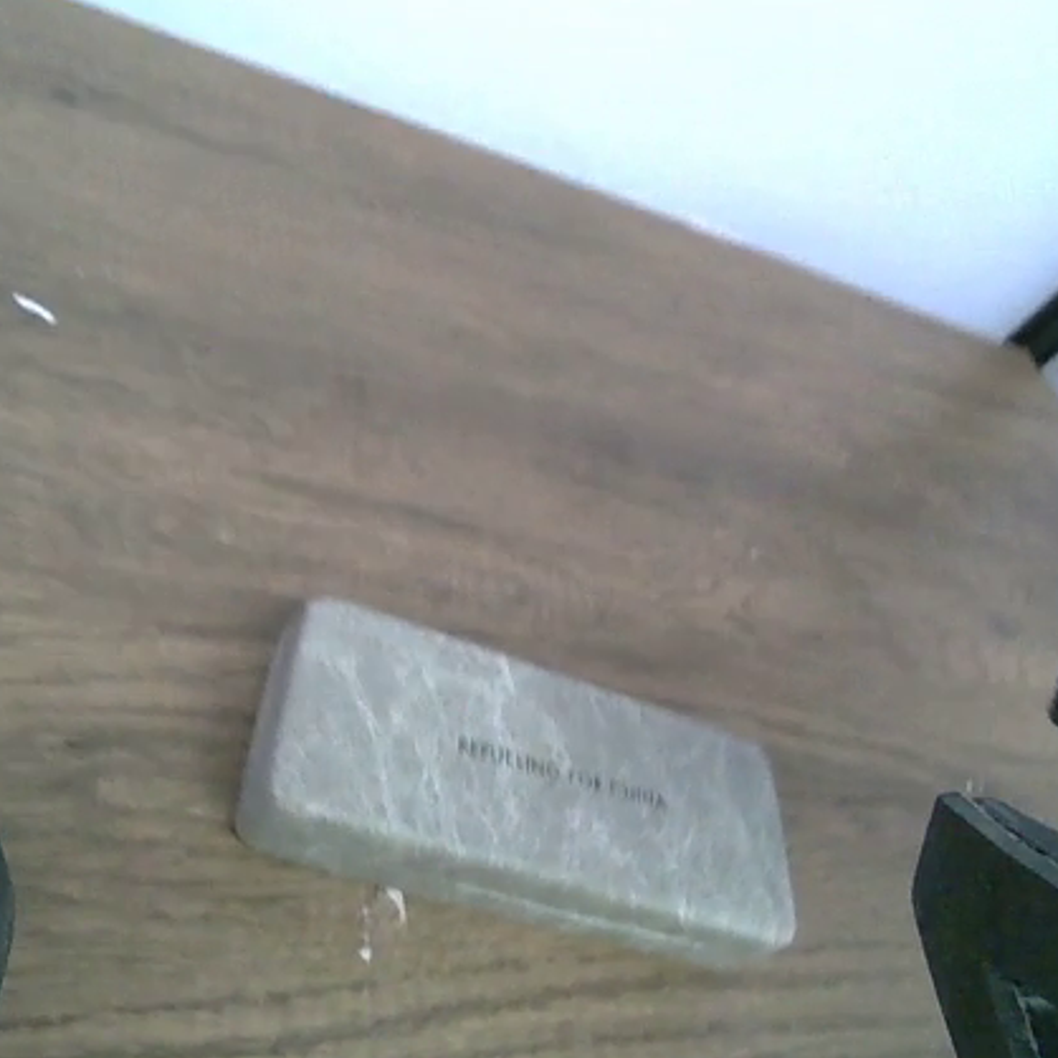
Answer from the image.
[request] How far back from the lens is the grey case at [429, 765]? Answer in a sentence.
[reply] In camera coordinates, the grey case at [429, 765] has a depth of 0.260 m.
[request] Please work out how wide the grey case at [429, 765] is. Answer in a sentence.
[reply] The width of the grey case at [429, 765] is 0.069 m.
